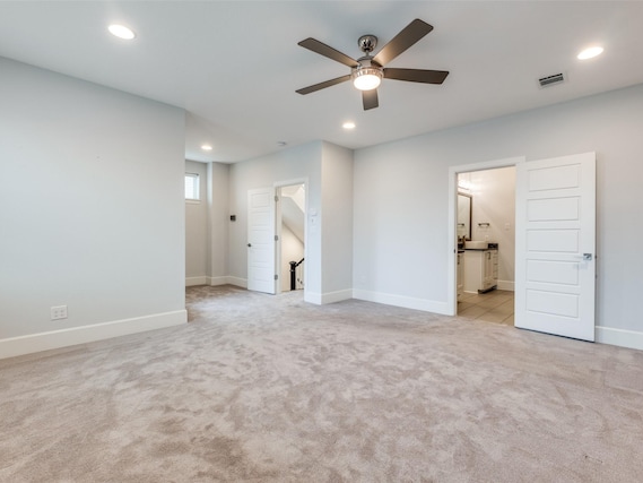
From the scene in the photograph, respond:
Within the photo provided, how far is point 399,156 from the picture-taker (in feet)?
17.1

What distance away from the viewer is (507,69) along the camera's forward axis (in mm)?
3018

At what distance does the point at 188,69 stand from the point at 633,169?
468 cm

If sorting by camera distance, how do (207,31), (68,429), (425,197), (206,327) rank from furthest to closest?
(425,197) > (206,327) > (207,31) > (68,429)

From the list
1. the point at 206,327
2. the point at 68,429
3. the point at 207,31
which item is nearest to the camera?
the point at 68,429

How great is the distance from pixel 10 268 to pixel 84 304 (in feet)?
2.30

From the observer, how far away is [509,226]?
694 cm

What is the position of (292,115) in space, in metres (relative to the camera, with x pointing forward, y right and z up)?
(4.21, -0.39, 1.66)

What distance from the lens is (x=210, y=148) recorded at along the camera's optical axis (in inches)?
232

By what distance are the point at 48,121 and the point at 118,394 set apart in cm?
275

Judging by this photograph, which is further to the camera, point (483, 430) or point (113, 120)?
point (113, 120)

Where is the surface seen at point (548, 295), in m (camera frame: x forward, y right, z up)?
(3.79, 2.71, -0.65)

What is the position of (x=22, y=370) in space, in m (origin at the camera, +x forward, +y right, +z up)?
(2.68, -2.54, -1.09)

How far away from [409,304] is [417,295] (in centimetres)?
20

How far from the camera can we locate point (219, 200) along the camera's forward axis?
7.17m

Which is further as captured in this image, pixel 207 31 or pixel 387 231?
pixel 387 231

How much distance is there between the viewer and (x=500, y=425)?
1970 millimetres

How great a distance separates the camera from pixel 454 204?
15.2 feet

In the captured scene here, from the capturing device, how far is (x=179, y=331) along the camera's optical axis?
3.75 m

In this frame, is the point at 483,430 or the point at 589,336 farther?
the point at 589,336

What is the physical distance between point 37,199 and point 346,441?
3.54 m

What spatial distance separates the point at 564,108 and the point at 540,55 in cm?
132

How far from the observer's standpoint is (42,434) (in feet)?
6.05
